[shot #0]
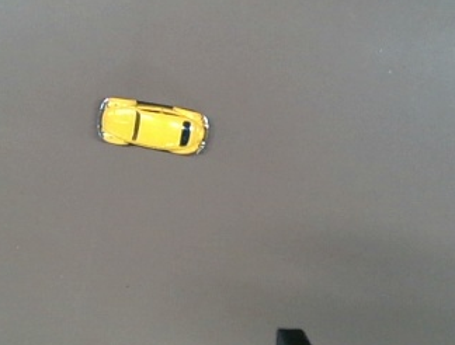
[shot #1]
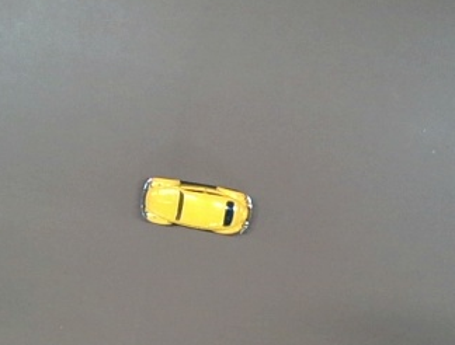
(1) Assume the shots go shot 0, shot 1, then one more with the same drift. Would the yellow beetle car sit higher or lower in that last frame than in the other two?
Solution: lower
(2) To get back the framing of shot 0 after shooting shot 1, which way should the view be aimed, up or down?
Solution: down
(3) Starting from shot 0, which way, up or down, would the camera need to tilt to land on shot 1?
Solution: up
